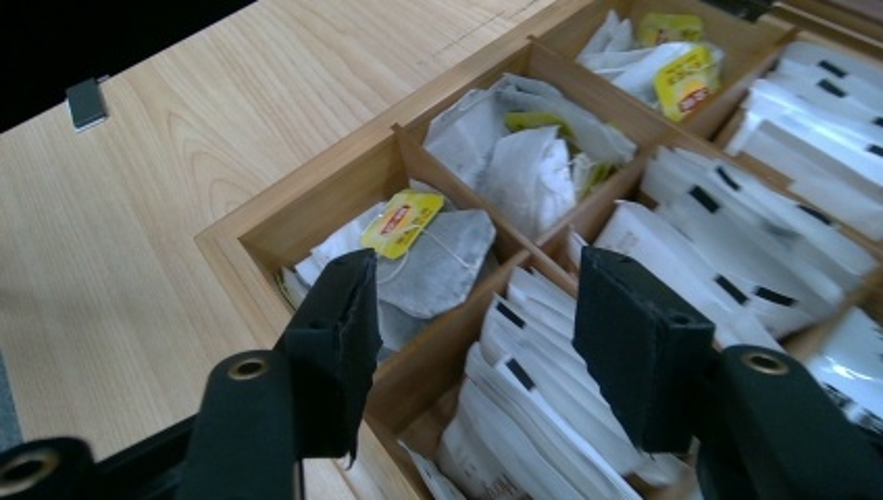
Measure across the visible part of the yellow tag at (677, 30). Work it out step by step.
Actual span ~ 2.6 cm
Endpoints: (640, 30), (702, 30)
Span in the image = 702 - 640 = 62 px
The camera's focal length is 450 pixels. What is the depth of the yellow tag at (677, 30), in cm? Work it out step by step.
Distance = focal length * actual span / span in the image = 450 * 2.6 / 62 = 18.9 cm
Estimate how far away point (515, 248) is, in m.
0.140
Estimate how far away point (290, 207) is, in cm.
15.6
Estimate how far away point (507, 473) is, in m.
0.115
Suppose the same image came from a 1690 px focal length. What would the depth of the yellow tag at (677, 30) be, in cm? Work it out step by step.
Distance = focal length * actual span / span in the image = 1690 * 2.6 / 62 = 70.9 cm
